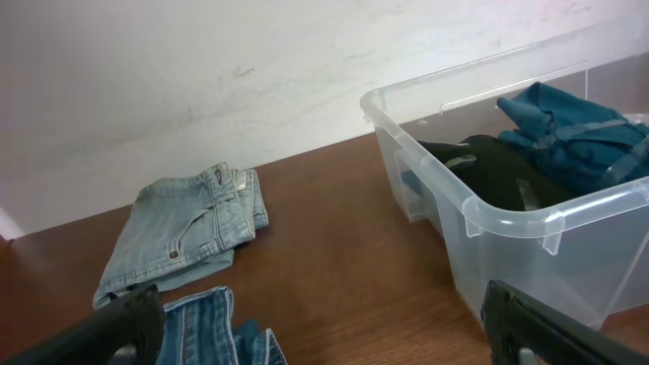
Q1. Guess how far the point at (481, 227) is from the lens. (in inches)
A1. Around 6.6 inches.

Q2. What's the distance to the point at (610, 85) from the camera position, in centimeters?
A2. Around 42.1 centimeters.

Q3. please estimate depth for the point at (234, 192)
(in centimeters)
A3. Around 49.3 centimeters.

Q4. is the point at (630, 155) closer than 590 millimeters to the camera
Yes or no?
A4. Yes.

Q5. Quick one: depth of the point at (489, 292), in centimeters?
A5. Around 9.3 centimeters.

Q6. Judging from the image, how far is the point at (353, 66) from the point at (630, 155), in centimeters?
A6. Around 41.3 centimeters.

